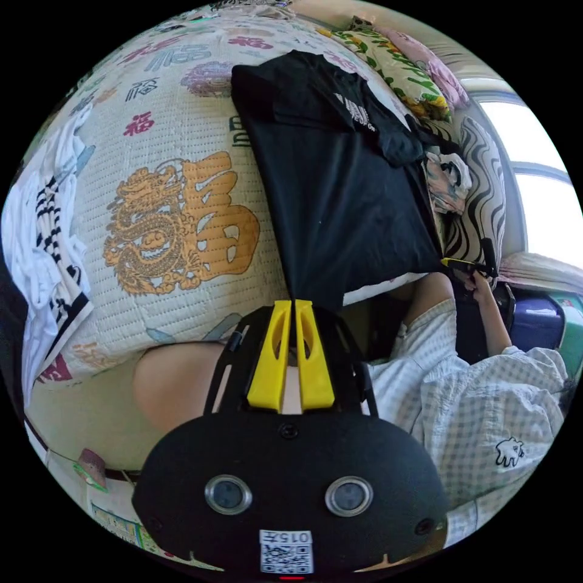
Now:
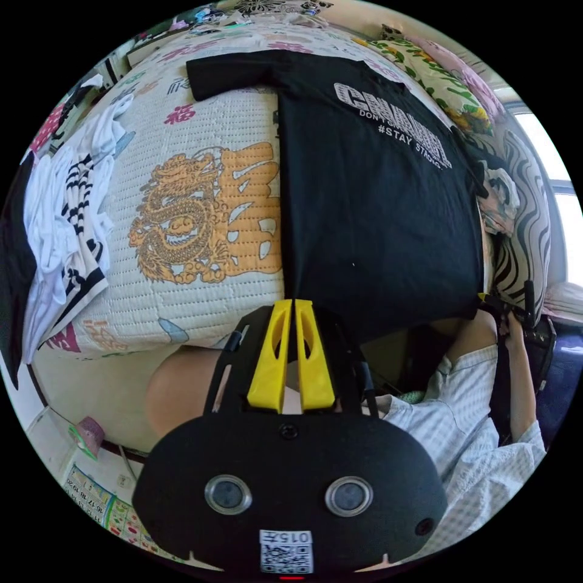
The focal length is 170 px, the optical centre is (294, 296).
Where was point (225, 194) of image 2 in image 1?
[190, 206]
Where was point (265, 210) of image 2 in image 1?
[228, 218]
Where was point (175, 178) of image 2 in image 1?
[141, 194]
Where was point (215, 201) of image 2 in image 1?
[182, 214]
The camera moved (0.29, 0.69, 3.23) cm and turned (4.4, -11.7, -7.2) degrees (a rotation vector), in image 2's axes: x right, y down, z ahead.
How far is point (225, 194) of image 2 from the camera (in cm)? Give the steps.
Same point in image 1: (190, 206)
Lens distortion: too large to triangulate
Estimated depth: about 15.8 cm
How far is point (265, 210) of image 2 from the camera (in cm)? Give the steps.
Same point in image 1: (228, 218)
Lens distortion: too large to triangulate
Estimated depth: about 17.1 cm
